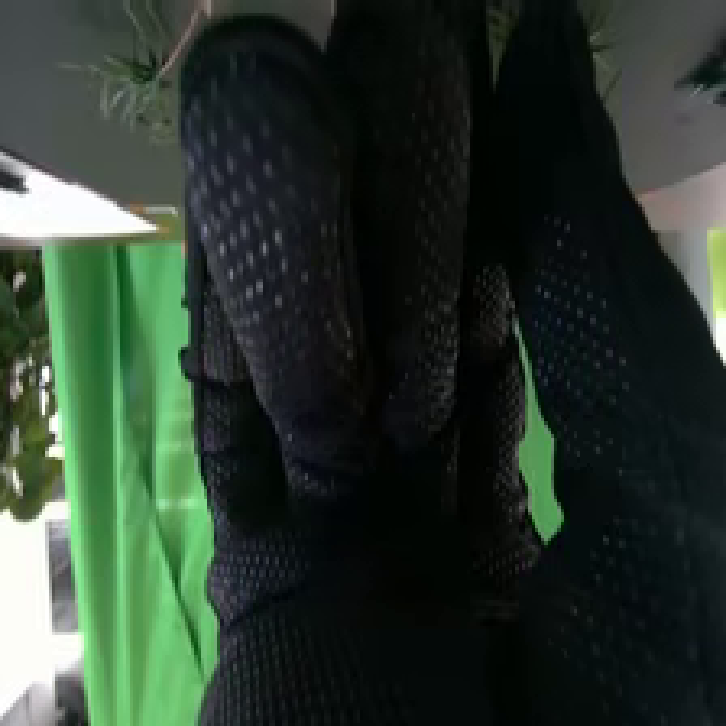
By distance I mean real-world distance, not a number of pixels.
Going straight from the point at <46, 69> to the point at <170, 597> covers 1.56 m.
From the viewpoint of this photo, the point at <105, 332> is 1.32 m away.
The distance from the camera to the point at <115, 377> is 1.36 m.
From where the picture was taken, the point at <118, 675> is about 1.43 m away.
